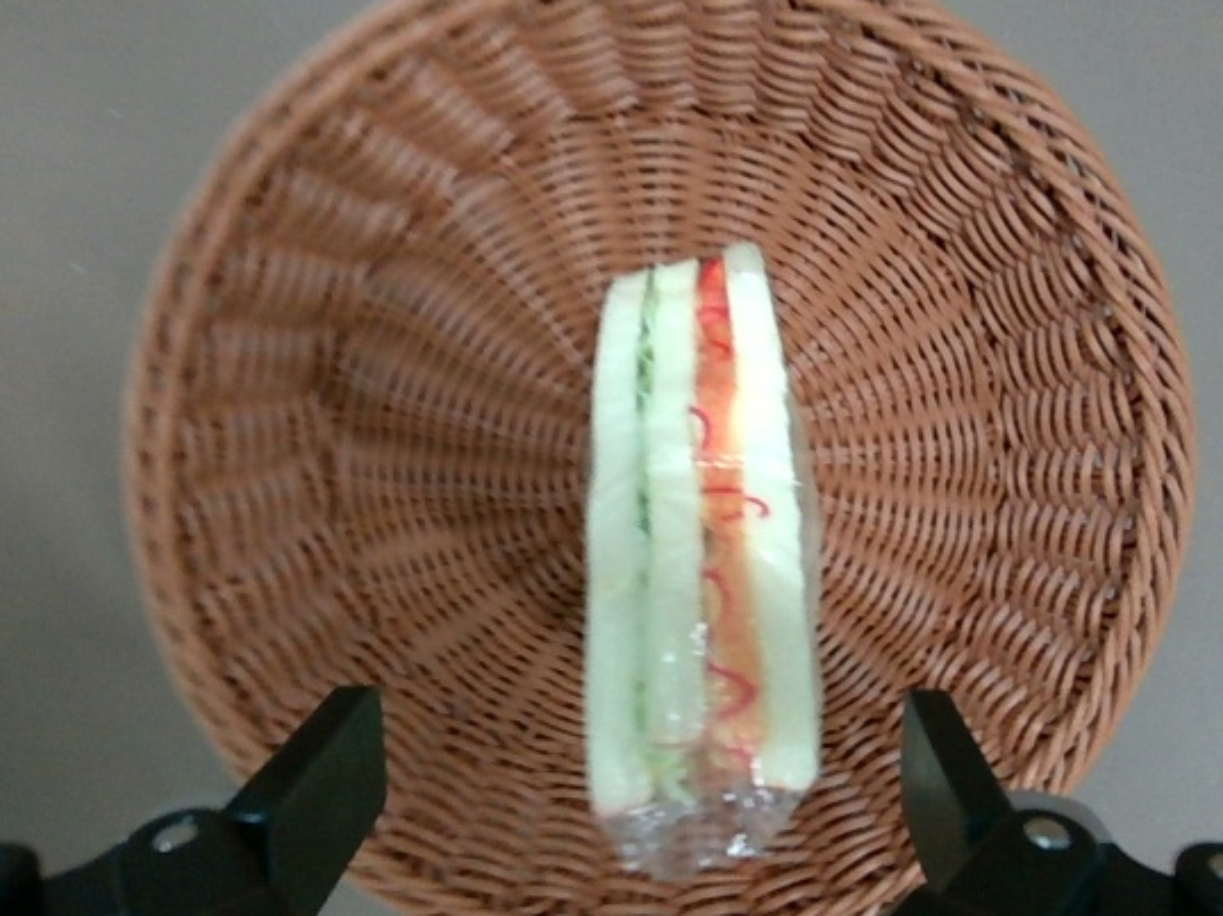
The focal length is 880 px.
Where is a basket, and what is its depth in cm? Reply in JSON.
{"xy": [394, 385], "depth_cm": 27.8}
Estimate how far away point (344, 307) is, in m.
0.271
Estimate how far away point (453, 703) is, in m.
0.285
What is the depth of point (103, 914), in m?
0.095
